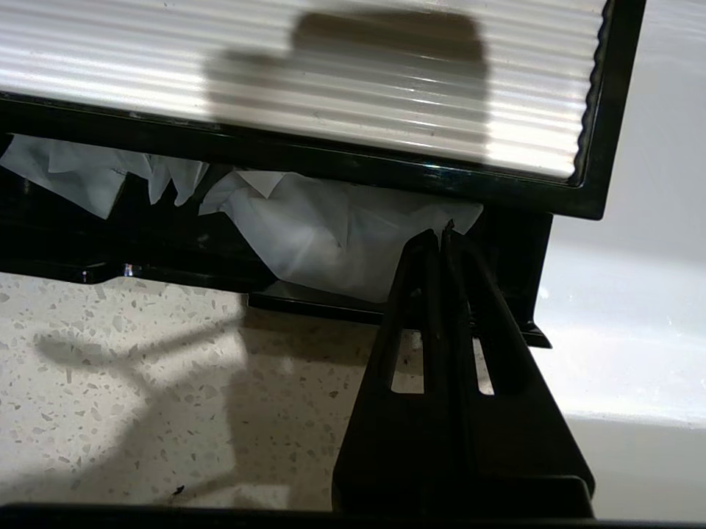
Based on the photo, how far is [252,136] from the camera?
12.0 centimetres

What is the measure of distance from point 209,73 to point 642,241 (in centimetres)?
29.3

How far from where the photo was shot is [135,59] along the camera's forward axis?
121 mm

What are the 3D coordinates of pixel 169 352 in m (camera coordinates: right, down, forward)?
(-0.074, 0.036, 0.200)

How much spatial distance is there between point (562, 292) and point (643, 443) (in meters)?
0.109

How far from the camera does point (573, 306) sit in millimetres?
305

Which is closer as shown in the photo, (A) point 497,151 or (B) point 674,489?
(A) point 497,151

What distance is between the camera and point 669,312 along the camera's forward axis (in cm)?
30.4

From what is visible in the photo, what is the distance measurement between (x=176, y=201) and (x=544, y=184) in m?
0.112

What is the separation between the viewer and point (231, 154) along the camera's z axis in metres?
0.121

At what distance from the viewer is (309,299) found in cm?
15.2

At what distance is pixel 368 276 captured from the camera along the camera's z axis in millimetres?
149

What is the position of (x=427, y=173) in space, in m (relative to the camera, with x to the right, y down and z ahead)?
(0.019, -0.023, 0.118)

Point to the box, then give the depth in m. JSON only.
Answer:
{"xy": [576, 111], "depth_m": 0.116}

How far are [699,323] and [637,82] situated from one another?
0.551ft

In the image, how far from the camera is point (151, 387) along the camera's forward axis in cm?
20.2

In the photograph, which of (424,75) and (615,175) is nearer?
(424,75)

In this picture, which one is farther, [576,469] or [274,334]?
[274,334]
